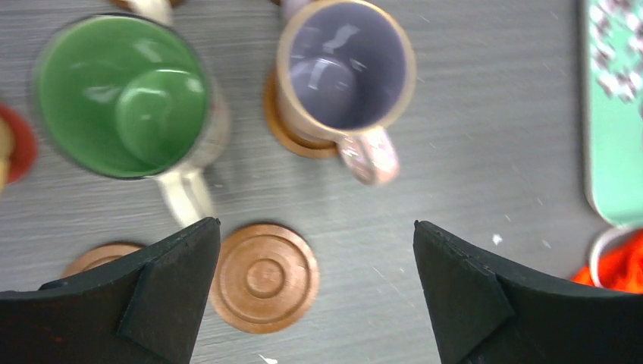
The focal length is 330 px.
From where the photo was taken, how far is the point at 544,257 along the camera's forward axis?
0.379m

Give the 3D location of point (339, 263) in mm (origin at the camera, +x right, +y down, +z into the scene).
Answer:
(19, 83, 342)

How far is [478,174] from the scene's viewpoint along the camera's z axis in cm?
36.0

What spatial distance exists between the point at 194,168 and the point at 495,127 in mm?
316

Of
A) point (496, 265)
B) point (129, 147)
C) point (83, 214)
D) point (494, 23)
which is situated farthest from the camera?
point (494, 23)

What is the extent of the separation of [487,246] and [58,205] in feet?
1.437

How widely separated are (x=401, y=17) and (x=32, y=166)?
14.96 inches

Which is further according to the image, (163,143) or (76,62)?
(163,143)

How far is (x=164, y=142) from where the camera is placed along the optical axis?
0.300 metres

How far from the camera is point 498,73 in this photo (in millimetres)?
357

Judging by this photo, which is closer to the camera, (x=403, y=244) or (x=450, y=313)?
(x=450, y=313)

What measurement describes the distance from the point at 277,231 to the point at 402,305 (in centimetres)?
16.0

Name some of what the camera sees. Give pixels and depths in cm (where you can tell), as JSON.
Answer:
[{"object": "green-lined cream mug", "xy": [125, 95], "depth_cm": 28.0}, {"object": "bare round grooved wooden coaster", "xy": [265, 277], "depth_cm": 32.5}, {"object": "lilac mug", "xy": [345, 64]}]

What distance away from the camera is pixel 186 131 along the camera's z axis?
0.301 meters

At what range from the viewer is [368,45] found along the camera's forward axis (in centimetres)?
23.2

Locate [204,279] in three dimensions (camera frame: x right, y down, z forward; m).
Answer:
(-0.046, 0.037, 0.128)

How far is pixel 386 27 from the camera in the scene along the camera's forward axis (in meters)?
0.211

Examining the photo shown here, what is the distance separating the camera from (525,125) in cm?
36.5
